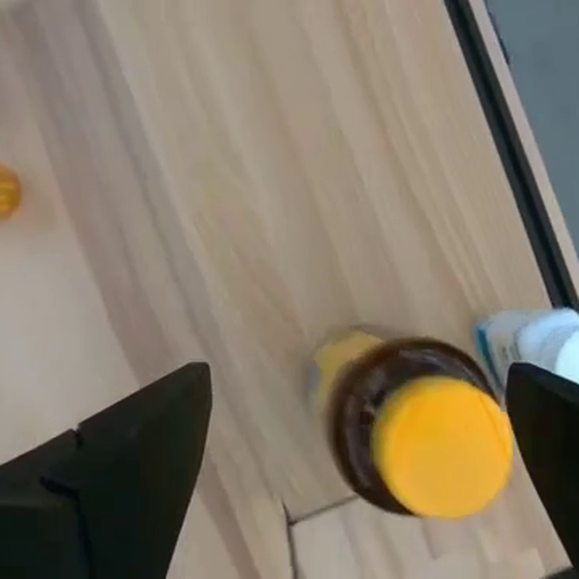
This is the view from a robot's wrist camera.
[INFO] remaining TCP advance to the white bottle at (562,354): 12 cm.
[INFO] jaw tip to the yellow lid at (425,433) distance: 7 cm.
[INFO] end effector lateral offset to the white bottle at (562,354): Right 10 cm.
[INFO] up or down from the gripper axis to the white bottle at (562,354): Down.
